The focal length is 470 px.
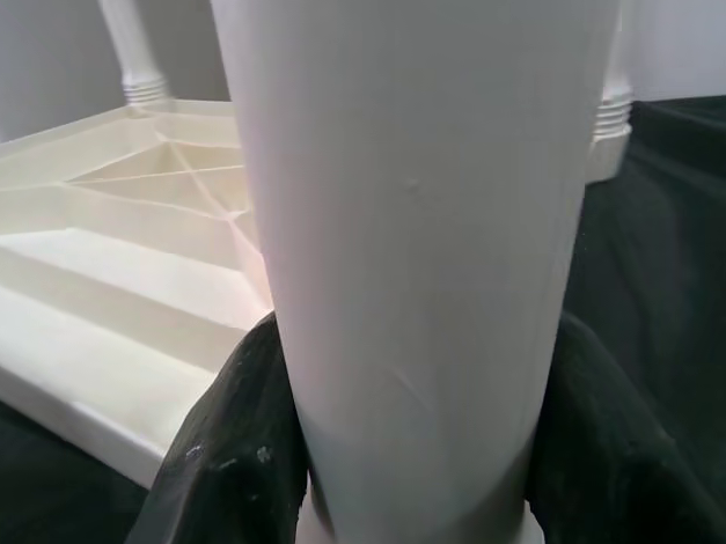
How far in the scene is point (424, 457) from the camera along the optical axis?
0.200 feet

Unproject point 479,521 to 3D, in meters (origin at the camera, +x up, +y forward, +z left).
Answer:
(-0.036, 0.068, -0.017)

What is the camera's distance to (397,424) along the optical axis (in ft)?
0.19

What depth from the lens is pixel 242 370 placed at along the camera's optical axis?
0.06m

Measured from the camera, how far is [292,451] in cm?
6.3

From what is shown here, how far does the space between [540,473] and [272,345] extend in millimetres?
42

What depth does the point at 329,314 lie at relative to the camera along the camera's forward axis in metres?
0.06

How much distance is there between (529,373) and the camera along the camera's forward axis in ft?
0.20

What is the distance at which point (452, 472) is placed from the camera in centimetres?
6.2

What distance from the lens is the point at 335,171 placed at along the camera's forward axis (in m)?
0.05

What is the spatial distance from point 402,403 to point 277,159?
33mm

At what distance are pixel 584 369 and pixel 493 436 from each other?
0.050ft

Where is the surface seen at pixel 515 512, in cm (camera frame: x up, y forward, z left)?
(-3.6, 7.1, -2.3)

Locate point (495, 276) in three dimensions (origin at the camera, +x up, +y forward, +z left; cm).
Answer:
(0.0, 5.3, -1.5)

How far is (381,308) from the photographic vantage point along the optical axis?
2.13 inches

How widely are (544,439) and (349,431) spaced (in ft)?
0.09

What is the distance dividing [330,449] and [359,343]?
0.76 inches
